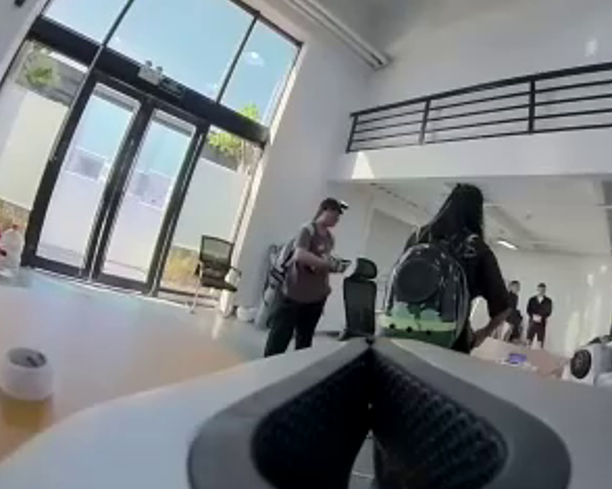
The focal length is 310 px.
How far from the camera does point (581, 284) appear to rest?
510.2cm

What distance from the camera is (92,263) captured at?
3.456 m

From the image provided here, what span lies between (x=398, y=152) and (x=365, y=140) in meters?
0.883

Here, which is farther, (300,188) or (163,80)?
(300,188)

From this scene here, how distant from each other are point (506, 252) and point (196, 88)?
22.083 ft

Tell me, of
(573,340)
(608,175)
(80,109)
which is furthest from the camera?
(573,340)

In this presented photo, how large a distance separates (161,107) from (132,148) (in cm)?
62.5

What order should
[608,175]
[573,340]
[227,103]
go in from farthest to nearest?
1. [573,340]
2. [227,103]
3. [608,175]

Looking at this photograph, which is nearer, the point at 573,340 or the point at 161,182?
the point at 161,182

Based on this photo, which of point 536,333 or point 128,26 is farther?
point 536,333

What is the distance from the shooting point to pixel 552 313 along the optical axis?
542.5cm

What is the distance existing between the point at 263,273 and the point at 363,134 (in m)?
2.631

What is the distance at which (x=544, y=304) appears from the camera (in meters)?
5.166

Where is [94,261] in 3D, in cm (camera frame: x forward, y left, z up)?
(346.5, 246.0, -26.1)

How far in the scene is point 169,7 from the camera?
330.6 cm

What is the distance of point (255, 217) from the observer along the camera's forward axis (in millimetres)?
4287

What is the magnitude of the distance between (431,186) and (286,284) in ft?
8.493

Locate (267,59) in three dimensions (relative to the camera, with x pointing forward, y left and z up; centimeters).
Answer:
(422.3, 66.5, 274.5)

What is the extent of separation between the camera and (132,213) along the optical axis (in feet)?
11.934

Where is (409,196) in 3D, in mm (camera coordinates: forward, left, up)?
(4987, -1716, 782)

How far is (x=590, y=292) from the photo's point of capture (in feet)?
16.273

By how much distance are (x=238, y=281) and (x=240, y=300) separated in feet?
0.896

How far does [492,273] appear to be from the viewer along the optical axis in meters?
1.213
